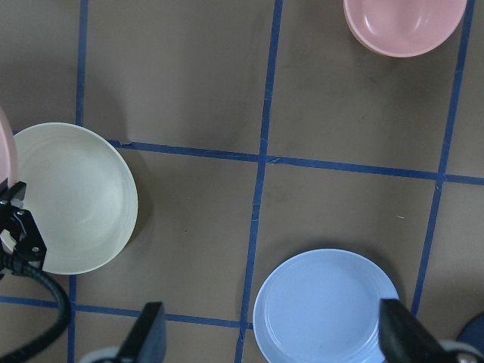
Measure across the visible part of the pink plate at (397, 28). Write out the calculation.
Actual size ≈ 11.5 cm
Opposite edges: (350, 28), (454, 28)
Size in the image = 454 - 350 = 104 px
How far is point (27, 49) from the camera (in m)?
0.456
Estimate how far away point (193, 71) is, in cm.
45.5
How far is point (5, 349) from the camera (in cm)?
51.8
